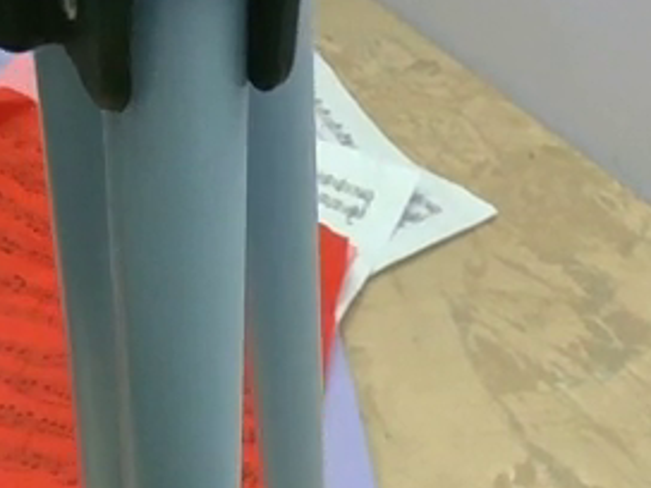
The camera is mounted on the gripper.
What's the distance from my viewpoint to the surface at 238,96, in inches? 4.3 inches
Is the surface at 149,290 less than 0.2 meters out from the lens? yes
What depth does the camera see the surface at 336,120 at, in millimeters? 664 millimeters
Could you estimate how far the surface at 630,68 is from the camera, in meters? 0.626 meters
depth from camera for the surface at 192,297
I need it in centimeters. 10.8 centimeters
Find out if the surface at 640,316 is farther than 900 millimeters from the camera no
